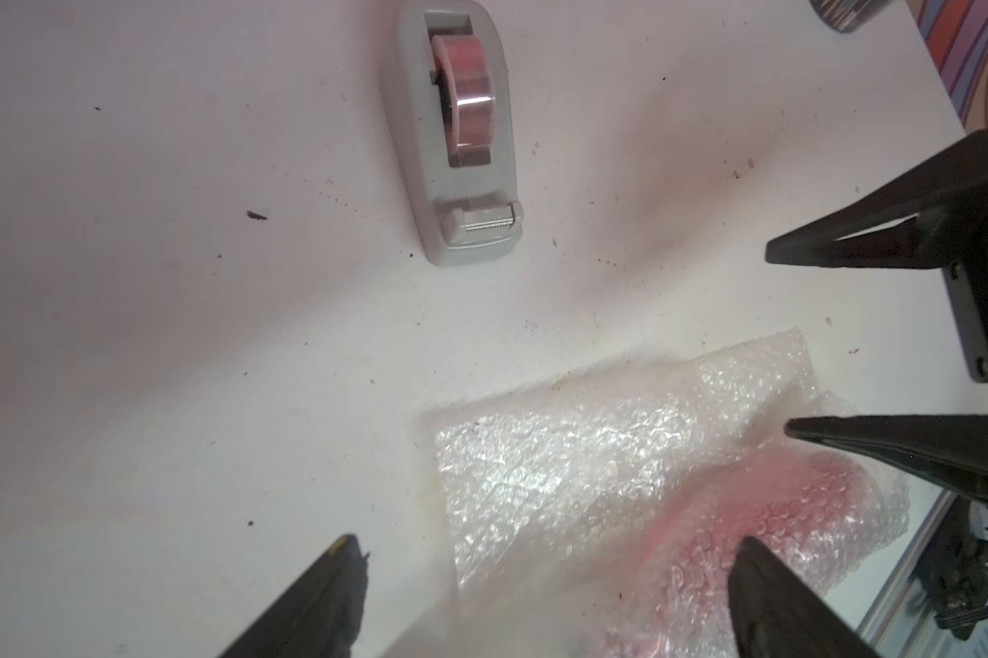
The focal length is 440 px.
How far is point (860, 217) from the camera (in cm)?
18.0
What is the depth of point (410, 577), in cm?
22.0
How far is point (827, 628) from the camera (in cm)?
6.8
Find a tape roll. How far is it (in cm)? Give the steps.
Pixel: (466, 85)
Edges: (442, 96), (492, 88)
Size in pixels = sqrt((492 - 442)**2 + (96 - 88)**2) = 51 px
Real size ~ 2.3 cm
Distance = focal length * real size / size in pixels = 440 * 2.3 / 51 = 19.8 cm
